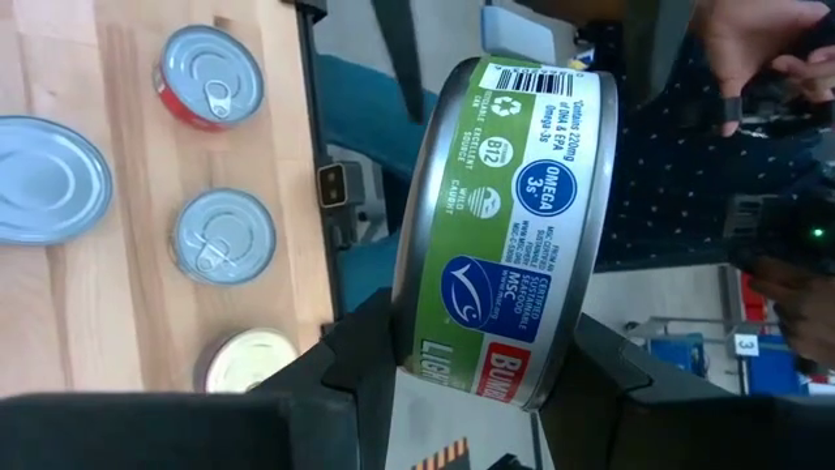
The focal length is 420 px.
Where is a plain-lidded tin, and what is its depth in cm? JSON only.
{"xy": [509, 196], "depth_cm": 7.8}
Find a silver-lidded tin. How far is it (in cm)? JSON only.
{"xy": [225, 230], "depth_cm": 36.3}
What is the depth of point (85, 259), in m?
0.32
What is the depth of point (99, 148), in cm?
32.9
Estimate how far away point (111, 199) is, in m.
0.31
